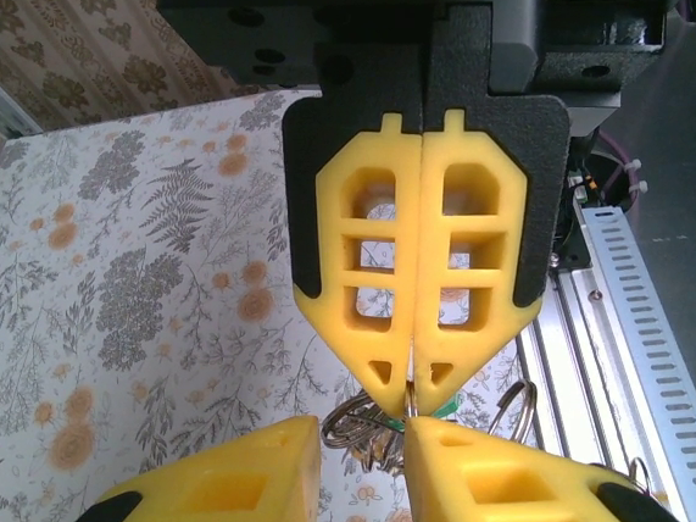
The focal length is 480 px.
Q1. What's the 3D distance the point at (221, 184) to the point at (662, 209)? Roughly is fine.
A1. 503 mm

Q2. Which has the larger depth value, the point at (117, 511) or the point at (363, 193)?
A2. the point at (363, 193)

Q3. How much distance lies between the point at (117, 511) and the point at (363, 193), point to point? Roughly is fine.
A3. 69 mm

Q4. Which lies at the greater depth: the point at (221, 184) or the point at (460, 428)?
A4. the point at (221, 184)

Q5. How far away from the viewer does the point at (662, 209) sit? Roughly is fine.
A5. 466 mm

